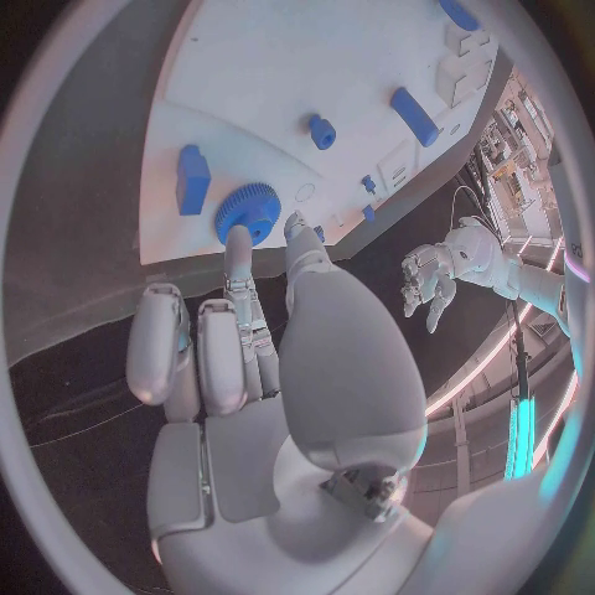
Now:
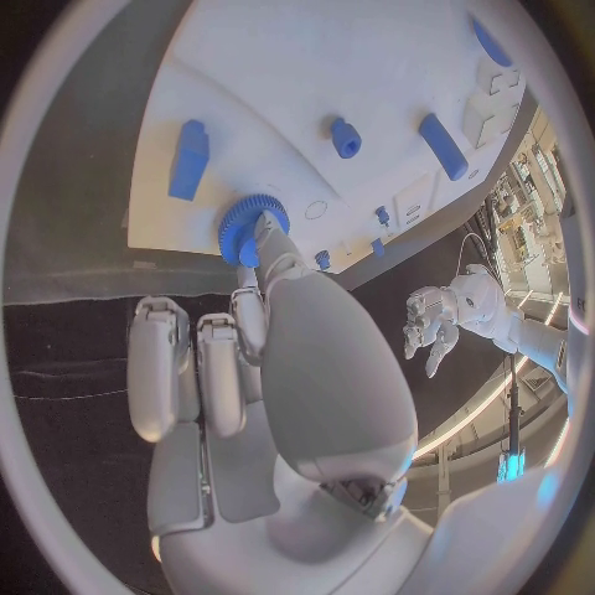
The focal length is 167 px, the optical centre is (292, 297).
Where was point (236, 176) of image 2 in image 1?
[231, 181]
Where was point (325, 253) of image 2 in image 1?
[319, 228]
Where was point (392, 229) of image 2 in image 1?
[380, 195]
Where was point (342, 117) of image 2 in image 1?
[318, 113]
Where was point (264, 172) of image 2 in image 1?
[255, 172]
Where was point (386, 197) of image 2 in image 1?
[369, 167]
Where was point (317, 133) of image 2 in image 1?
[297, 131]
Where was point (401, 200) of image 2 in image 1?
[385, 166]
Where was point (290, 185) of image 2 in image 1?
[279, 177]
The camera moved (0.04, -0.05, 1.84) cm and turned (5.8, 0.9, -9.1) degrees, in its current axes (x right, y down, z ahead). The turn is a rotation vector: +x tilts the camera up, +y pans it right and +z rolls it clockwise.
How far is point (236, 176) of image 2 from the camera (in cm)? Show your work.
Same point in image 1: (231, 181)
Lens distortion: too large to triangulate
Depth by eye ≈ 9.3 cm
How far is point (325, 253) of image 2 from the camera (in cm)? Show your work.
Same point in image 1: (319, 228)
Lens distortion: too large to triangulate
Depth by eye ≈ 24.4 cm
